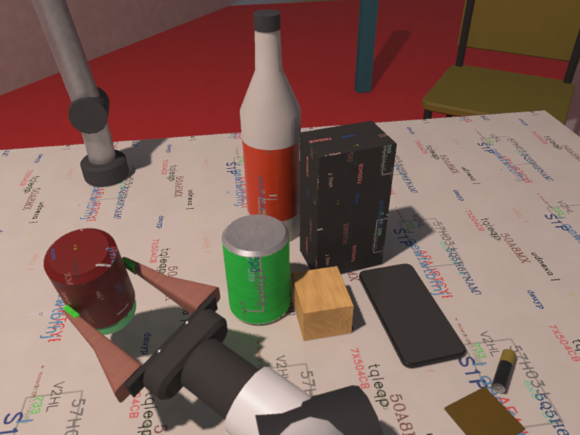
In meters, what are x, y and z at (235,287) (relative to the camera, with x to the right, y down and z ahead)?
(-0.060, 0.078, 0.562)

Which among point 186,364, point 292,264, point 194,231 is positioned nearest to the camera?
point 186,364

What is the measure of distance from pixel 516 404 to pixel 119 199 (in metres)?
0.619

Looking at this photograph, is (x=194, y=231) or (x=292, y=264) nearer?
(x=292, y=264)

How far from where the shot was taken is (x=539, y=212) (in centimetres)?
76.4

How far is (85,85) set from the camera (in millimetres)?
755

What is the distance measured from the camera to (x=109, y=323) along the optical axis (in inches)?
19.63

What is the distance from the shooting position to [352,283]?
2.118ft

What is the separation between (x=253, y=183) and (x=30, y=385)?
13.35 inches

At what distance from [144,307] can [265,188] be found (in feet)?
0.690

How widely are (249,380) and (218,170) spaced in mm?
527

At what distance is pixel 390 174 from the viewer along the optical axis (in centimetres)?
59.0

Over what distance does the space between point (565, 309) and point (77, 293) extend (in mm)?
542

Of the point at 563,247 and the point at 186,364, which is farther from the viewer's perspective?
the point at 563,247

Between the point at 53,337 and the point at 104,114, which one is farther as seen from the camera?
the point at 104,114

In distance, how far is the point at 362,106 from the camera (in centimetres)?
276.2

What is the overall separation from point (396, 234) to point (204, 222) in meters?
0.280

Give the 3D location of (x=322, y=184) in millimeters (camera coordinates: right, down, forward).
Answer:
(36, -37, 566)

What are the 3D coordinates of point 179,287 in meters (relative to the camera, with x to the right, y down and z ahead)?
(-0.105, 0.067, 0.484)

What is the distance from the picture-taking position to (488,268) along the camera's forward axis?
0.664 metres

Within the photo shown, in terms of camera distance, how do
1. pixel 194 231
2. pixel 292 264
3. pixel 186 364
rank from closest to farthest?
pixel 186 364 → pixel 292 264 → pixel 194 231

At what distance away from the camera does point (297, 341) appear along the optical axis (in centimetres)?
57.0

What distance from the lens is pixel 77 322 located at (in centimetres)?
46.2
